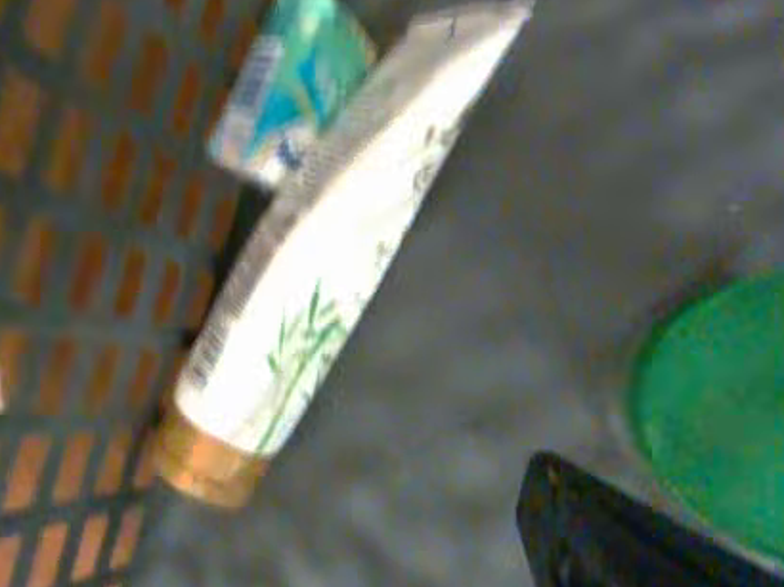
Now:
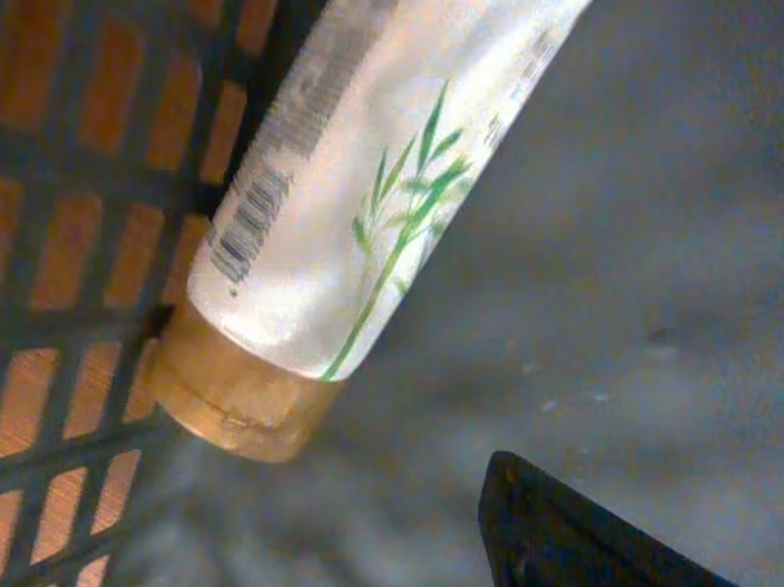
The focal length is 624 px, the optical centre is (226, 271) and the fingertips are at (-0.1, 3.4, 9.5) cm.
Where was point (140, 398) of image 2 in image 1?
[145, 469]
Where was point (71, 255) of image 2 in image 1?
[105, 377]
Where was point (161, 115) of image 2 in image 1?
[160, 294]
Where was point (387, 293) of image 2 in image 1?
[294, 400]
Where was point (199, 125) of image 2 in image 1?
[184, 297]
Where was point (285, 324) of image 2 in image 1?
[230, 419]
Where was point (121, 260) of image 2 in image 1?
[134, 380]
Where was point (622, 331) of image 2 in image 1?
[445, 426]
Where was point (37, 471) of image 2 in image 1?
[78, 510]
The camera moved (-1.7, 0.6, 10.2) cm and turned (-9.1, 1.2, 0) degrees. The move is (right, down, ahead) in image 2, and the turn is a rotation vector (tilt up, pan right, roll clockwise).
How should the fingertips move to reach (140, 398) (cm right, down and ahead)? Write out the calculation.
In image 1: (145, 469)
Lens distortion: small
Without the rotation = (145, 469) rotated by (9.1, -1.2, 0) degrees = (135, 365)
Disparity in y = 365 − 398 = -33 px
Pixels from centre = 365 − 271 = 94 px
Depth = (focal length × move down − pixels from centre × move ahead) / disparity = (624 × 0.6 − 94 × 10.2) / (-33) = (374.4 − 958.8) / (-33) = -584.4 / (-33) = 17.7 cm
Right of the camera = (x − centre x) × depth / focal length = (140 − 226) × 17.7 / 624 = -2.4 cm
Down from the camera = (y − centre y) × depth / focal length = (398 − 271) × 17.7 / 624 = 3.6 cm
Offset = (right, down, depth) − fingertips = (-2.4, 3.6, 17.7) − (-0.1, 3.4, 9.5) = (-2.3, 0.2, 8.2) cm
If I closed now, would that point be between the fingertips? no
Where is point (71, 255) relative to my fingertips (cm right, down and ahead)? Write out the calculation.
In image 1: (105, 377)
Lens distortion: small
Without the rotation = (105, 377) rotated by (9.1, -1.2, 0) degrees = (93, 277)
Disparity in x = 93 − 71 = 22 px
Pixels from centre = 93 − 226 = -133 px
Depth = (focal length × move right − pixels from centre × move ahead) / disparity = (624 × (-1.7) − (-133) × 10.2) / 22 = (-1060.8 − (-1356.6)) / 22 = 295.8 / 22 = 13.4 cm
Right of the camera = (x − centre x) × depth / focal length = (71 − 226) × 13.4 / 624 = -3.3 cm
Down from the camera = (y − centre y) × depth / focal length = (255 − 271) × 13.4 / 624 = -0.3 cm
Offset = (right, down, depth) − fingertips = (-3.3, -0.3, 13.4) − (-0.1, 3.4, 9.5) = (-3.2, -3.7, 3.9) cm
If I closed now, would that point be between the fingertips? no
